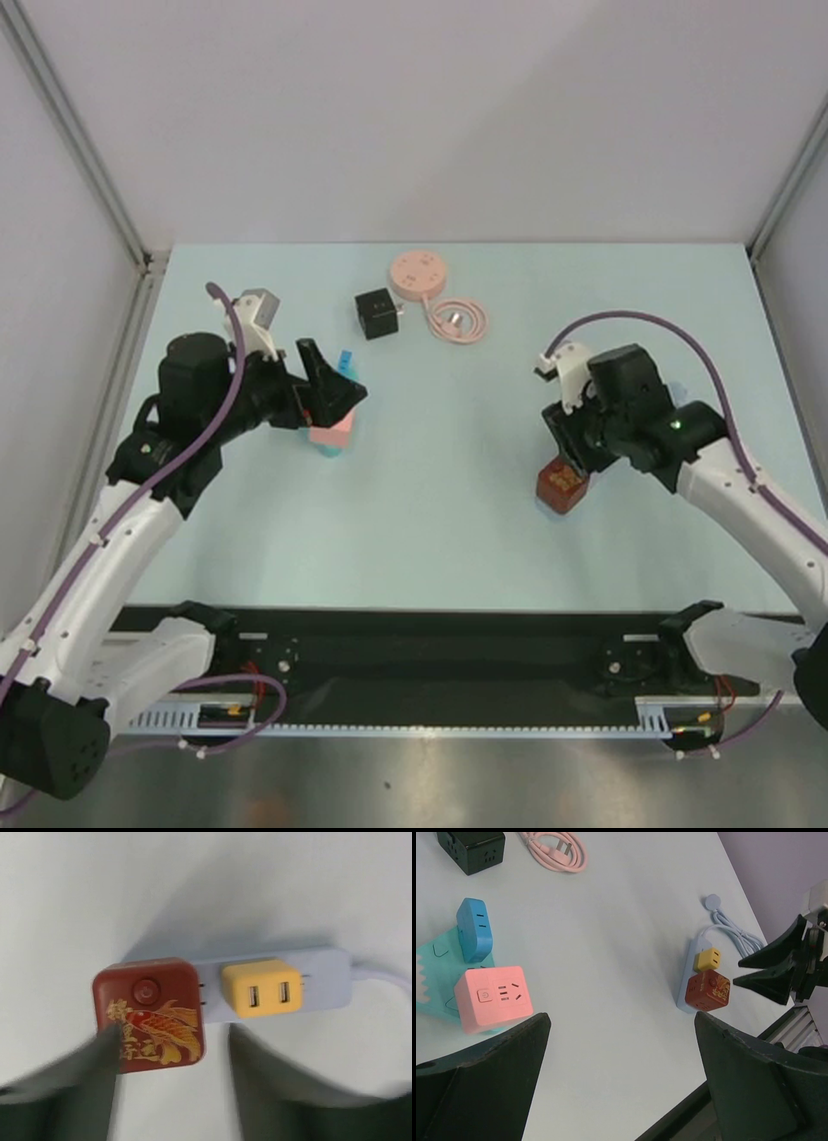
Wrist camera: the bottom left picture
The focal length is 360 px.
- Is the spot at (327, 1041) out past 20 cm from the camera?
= yes
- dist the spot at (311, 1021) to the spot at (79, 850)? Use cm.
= 21.4
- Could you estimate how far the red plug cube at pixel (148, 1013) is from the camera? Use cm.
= 18.6
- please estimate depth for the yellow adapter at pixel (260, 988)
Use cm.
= 20.5
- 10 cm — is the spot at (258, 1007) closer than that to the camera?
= no
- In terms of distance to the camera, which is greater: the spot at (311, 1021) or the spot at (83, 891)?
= spot at (311, 1021)
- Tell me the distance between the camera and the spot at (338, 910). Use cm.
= 27.2
